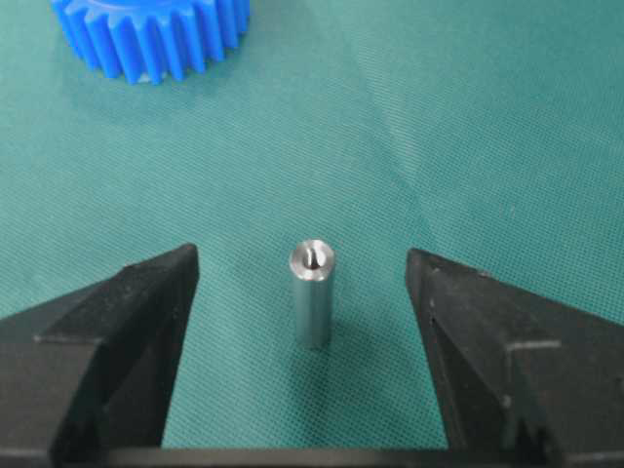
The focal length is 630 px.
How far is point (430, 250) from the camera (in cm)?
21.4
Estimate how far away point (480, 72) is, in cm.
25.6
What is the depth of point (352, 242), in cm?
21.6
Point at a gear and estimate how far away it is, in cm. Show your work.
Location: (141, 39)
Edges: (68, 41), (238, 41)
Apparent size = 238 − 68 = 170 px
True size ≈ 6.7 cm
Distance from the camera = focal length × true size ÷ apparent size = 630 × 6.7 ÷ 170 = 24.8 cm
